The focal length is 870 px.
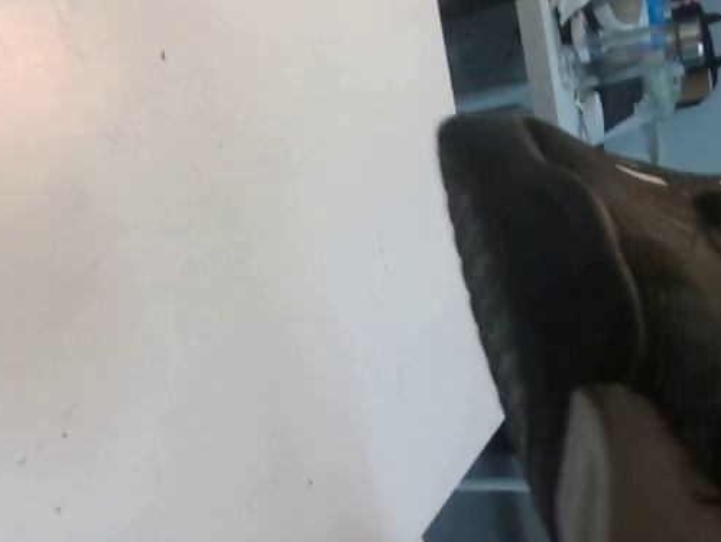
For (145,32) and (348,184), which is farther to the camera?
(348,184)

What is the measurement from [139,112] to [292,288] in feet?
0.47

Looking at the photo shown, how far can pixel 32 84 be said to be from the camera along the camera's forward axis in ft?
1.07

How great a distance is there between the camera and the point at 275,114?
0.49 metres

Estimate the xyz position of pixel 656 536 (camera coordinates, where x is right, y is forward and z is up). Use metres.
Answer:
(0.024, 0.073, -0.022)

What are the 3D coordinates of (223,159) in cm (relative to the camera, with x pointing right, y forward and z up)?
(-6.8, 43.4, 5.5)

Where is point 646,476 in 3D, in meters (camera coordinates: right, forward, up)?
(0.027, 0.085, -0.020)

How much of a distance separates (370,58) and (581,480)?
0.55 m

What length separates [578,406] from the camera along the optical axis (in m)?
0.11

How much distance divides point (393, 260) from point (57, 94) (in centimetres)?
31.7

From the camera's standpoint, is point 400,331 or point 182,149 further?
point 400,331

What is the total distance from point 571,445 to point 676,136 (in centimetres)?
296.3

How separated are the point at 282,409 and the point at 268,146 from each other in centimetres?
14.2

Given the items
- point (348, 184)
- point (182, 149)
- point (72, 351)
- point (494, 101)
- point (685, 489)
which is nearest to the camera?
point (685, 489)

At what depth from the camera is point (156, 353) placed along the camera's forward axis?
0.37 metres

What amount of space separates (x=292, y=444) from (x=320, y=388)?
4.4cm

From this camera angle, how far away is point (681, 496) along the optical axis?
0.266ft

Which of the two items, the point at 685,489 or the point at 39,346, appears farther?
the point at 39,346

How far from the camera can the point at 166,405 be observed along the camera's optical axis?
372mm

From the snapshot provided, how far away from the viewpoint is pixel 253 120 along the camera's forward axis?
0.47 m

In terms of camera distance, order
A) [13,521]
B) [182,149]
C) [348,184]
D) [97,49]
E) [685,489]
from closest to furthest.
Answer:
[685,489] < [13,521] < [97,49] < [182,149] < [348,184]

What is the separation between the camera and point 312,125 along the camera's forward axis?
0.53 metres

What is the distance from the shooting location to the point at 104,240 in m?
0.35
